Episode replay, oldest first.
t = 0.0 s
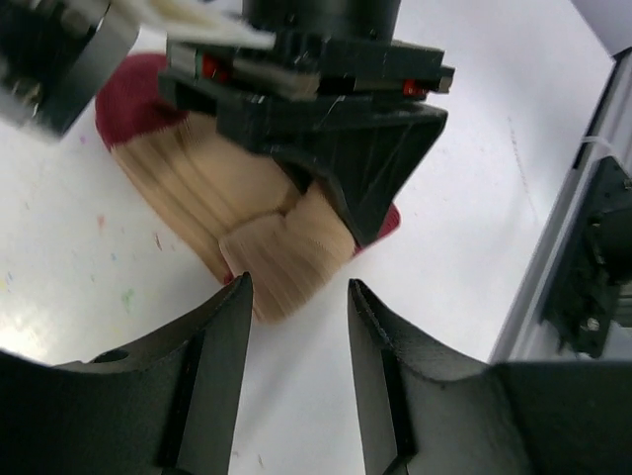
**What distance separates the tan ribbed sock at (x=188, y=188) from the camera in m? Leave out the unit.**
0.20

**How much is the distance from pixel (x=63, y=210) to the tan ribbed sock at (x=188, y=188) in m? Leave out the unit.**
0.06

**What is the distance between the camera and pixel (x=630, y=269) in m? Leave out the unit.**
0.31

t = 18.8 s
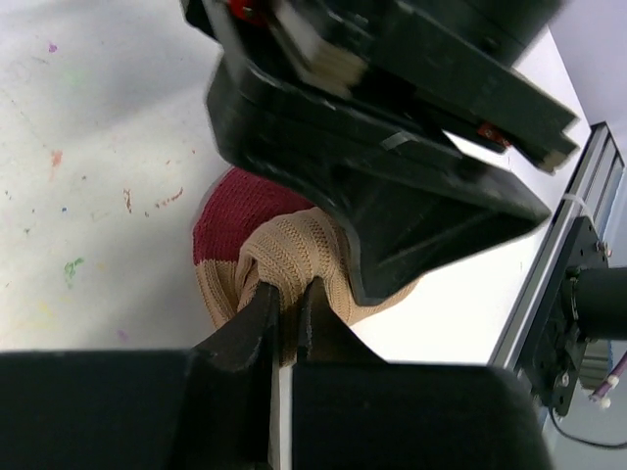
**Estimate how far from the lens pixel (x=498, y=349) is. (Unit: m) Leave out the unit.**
0.28

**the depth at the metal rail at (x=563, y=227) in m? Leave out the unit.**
0.37

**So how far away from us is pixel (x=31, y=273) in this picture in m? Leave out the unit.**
0.13

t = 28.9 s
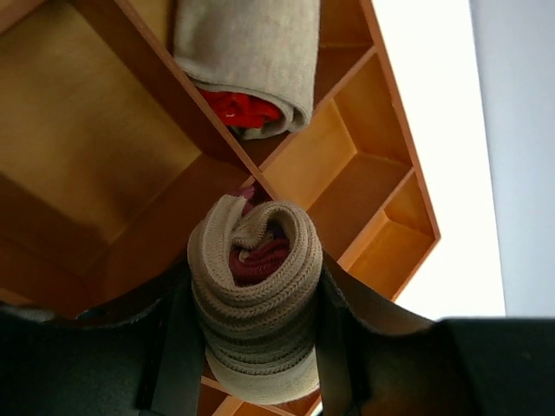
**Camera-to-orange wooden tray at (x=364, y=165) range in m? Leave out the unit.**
0.23

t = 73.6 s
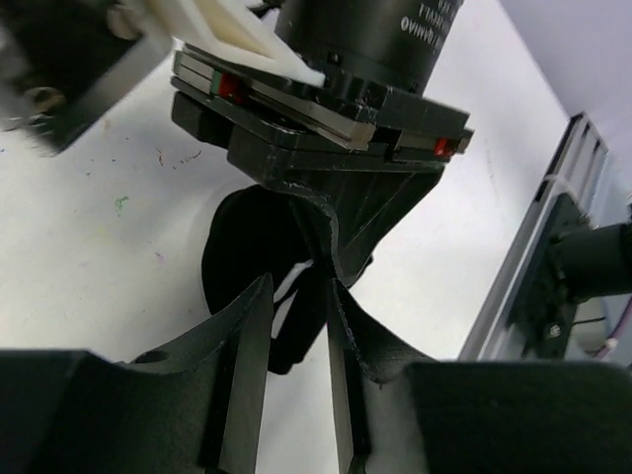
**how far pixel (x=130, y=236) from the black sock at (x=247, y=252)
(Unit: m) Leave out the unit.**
0.06

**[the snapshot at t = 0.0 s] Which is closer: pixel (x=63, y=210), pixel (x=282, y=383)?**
pixel (x=63, y=210)

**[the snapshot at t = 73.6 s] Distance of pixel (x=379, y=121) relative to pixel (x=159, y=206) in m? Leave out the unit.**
0.13

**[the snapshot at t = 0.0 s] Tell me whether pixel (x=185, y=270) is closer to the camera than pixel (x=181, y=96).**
Nope

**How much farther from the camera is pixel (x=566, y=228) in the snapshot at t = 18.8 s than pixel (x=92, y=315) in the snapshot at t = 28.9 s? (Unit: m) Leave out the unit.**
0.30

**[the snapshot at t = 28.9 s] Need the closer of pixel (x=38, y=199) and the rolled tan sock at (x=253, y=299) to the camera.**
rolled tan sock at (x=253, y=299)

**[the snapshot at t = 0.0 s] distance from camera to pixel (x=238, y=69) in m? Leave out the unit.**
0.12

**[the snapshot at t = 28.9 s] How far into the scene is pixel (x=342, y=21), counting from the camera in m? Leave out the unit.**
0.16

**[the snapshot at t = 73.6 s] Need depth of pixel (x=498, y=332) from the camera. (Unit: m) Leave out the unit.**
0.31

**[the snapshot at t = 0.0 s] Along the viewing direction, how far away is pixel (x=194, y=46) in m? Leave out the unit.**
0.12

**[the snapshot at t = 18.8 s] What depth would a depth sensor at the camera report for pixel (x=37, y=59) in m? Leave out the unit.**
0.14

